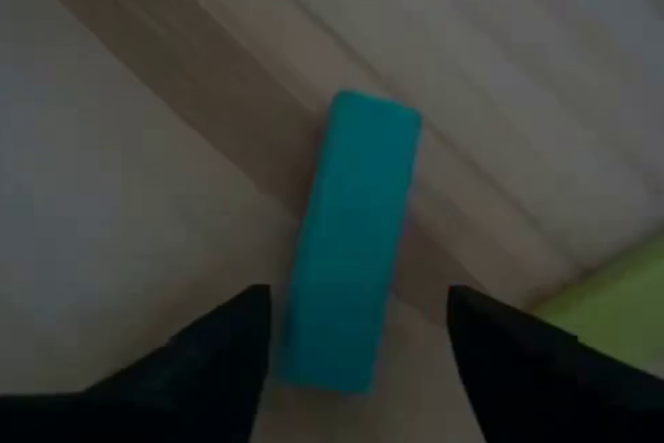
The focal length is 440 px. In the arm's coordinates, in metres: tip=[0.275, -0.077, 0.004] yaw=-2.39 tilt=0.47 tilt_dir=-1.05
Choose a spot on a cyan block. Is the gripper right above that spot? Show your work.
Cyan block: at (349, 238)
Where the gripper would land: (362, 299)
Error right in the image ~ -0.003 m
Error up in the image ~ 0.015 m
Image right, in the arm's axes = (cos(yaw), sin(yaw)) = (cos(-2.39), sin(-2.39)) = (-0.731, -0.683)
Image up, in the arm's axes = (-sin(yaw), cos(yaw)) = (0.683, -0.731)
Move = error right * image right + error up * image up = -0.003 * (-0.731, -0.683) + 0.015 * (0.683, -0.731) = (0.012, -0.009) m
New position = tip + move = (0.275, -0.077) + (0.012, -0.009) = (0.287, -0.086) m
Distance to move = sqrt(0.012**2 + (-0.009)**2) = 0.015 m
Lined up (within 0.02 m)? 0.015 < 0.02, so yes
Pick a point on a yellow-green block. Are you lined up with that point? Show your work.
Yellow-green block: at (656, 271)
Where the gripper would land: (362, 299)
Error right in the image ~ 0.087 m
Error up in the image ~ 0.006 m
Image right, in the arm's axes = (cos(yaw), sin(yaw)) = (cos(-2.39), sin(-2.39)) = (-0.731, -0.683)
Image up, in the arm's axes = (-sin(yaw), cos(yaw)) = (0.683, -0.731)
Move = error right * image right + error up * image up = 0.087 * (-0.731, -0.683) + 0.006 * (0.683, -0.731) = (-0.059, -0.064) m
New position = tip + move = (0.275, -0.077) + (-0.059, -0.064) = (0.216, -0.141) m
Distance to move = sqrt((-0.059)**2 + (-0.064)**2) = 0.087 m
Lined up (within 0.02 m)? 0.087 >= 0.02, so no
